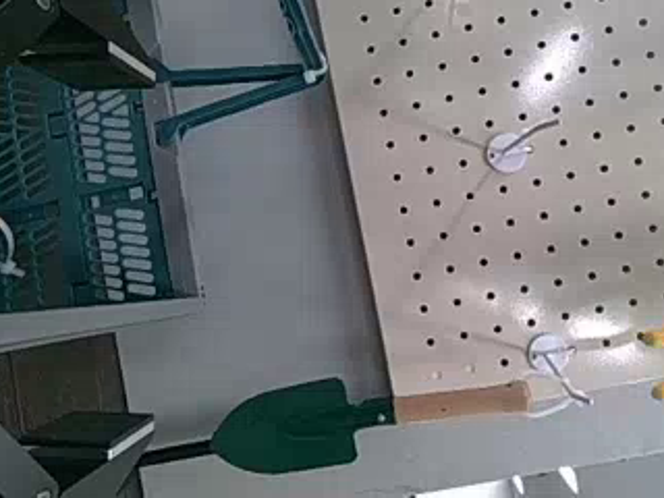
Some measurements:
Input: Estimate how far from the lens the spot at <98, 322> is. [centimetres] Roughly is fine. Say it as you would aloud.
Output: twenty-one centimetres
Input: Depth to the spot at <241, 277>, please. [centimetres] Roughly is fine. Say it as you would aloud.
Output: forty-four centimetres
Input: Do you think the spot at <326, 34> or the spot at <86, 301> is closer to the camera?
Output: the spot at <86, 301>
